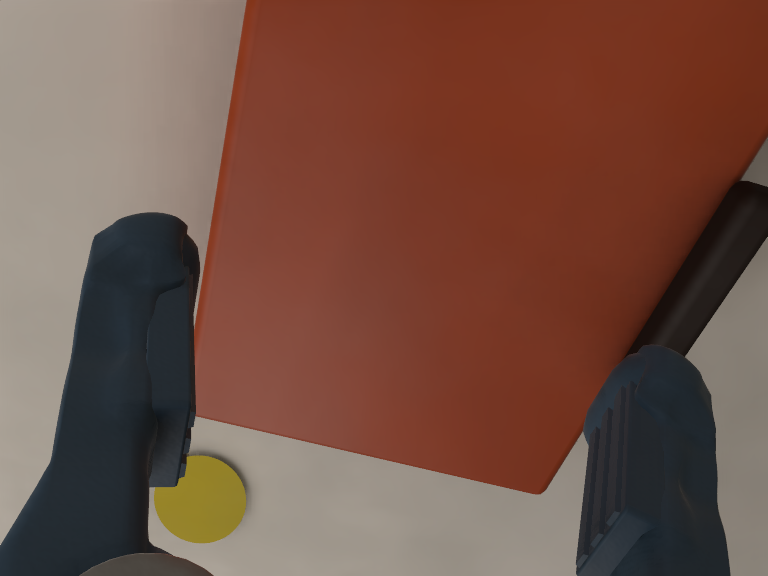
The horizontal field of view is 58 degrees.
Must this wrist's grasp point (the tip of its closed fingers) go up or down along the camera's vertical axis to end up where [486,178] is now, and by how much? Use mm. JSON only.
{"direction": "up", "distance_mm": 31}

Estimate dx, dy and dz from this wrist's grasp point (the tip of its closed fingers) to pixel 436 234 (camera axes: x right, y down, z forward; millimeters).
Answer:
(8, -20, 35)

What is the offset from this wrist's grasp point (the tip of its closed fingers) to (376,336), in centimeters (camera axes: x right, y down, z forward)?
(-0.6, 0.5, 5.3)

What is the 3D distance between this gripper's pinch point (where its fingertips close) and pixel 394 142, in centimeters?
4.5

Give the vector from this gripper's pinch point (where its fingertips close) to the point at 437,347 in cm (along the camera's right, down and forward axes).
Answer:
(1.0, 0.8, 5.4)

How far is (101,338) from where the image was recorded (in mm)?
91

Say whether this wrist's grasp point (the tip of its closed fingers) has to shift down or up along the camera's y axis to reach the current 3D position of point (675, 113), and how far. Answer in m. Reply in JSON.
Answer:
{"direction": "up", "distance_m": 0.043}

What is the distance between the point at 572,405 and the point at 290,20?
120 millimetres

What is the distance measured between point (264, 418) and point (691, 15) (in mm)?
142

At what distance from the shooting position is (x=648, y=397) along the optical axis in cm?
10.9

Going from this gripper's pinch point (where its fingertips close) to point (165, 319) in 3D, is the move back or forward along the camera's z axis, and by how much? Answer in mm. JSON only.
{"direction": "back", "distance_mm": 28}

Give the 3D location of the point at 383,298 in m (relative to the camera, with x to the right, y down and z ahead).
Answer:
(0.000, 0.003, 0.169)

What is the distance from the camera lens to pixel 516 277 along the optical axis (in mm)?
164

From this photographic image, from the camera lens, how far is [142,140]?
211mm

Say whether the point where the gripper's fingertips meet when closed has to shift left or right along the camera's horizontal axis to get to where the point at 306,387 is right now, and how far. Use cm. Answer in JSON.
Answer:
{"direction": "left", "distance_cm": 2.5}

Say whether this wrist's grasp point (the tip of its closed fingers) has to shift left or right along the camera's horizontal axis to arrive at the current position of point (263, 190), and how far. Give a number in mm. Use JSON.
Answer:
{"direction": "left", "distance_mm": 31}

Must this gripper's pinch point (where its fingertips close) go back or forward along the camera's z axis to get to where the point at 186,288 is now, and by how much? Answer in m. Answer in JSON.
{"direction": "back", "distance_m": 0.021}

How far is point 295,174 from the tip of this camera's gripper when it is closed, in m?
0.05

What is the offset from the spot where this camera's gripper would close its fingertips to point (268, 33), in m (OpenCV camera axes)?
(-0.026, -0.057, 0.012)

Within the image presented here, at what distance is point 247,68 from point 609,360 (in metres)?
0.11
